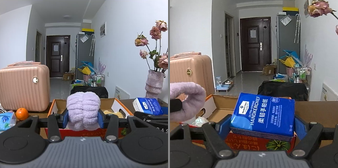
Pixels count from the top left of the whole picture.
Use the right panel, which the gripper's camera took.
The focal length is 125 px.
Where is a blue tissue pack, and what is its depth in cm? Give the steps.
Pixel: (264, 113)
Edge pixels: (233, 112), (294, 120)
Size in the image = √((294 − 233)² + (120 − 112)²) = 62 px
Actual size ≈ 6.5 cm
Distance = focal length × actual size / size in the image = 125 × 6.5 / 62 = 13.1 cm
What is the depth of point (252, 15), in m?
4.13
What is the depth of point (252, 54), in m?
4.66
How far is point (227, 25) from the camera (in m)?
3.41
